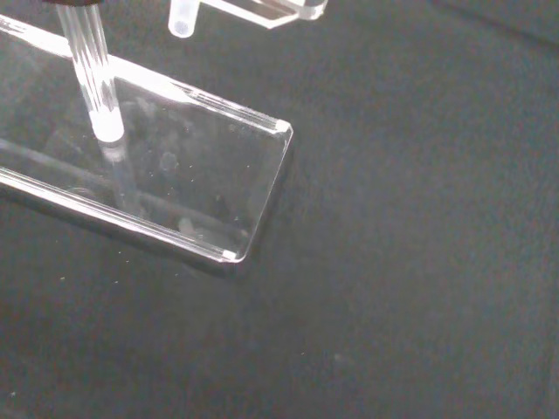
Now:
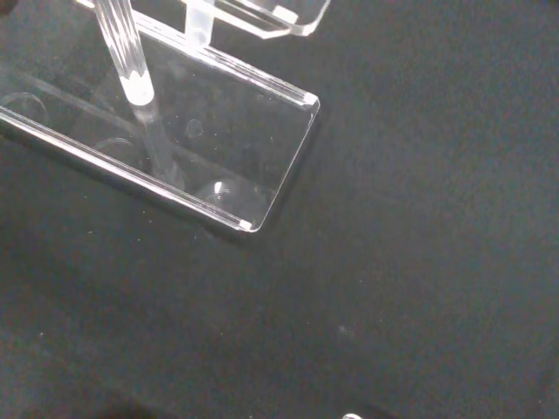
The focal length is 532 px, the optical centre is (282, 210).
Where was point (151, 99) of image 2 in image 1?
[121, 135]
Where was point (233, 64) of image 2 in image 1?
[203, 97]
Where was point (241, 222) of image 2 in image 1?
[224, 252]
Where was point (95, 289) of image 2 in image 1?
[71, 338]
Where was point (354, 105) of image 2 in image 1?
[325, 131]
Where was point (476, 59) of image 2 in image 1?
[435, 83]
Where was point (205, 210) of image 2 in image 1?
[185, 243]
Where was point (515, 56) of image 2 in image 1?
[471, 78]
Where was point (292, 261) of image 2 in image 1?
[279, 290]
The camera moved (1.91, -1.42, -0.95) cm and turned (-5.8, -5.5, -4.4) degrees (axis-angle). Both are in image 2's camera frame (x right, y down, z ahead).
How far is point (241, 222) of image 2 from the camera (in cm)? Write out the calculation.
Match in image 1: (224, 252)
Lens distortion: small
With the camera's turn undone = (224, 252) rotated by (5.8, 5.5, 4.4) degrees = (274, 195)
Shift in x = 274 - 241 = 33 px
Pixels from centre = 274 - 282 = -8 px
Depth = (focal length * move right - pixels from centre * move ahead) / shift = (532 * 1.91 - (-8) * (-0.95)) / 33 = (1016.12 - 7.6) / 33 = 1008.52 / 33 = 30.6 cm
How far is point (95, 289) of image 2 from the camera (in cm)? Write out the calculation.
Match in image 1: (71, 338)
Lens distortion: small
With the camera's turn undone = (71, 338) rotated by (5.8, 5.5, 4.4) degrees = (124, 265)
Shift in x = 124 - 95 = 29 px
Pixels from centre = 124 - 282 = -158 px
Depth = (focal length * move right - pixels from centre * move ahead) / shift = (532 * 1.91 - (-158) * (-0.95)) / 29 = (1016.12 - 150.1) / 29 = 866.02 / 29 = 29.9 cm
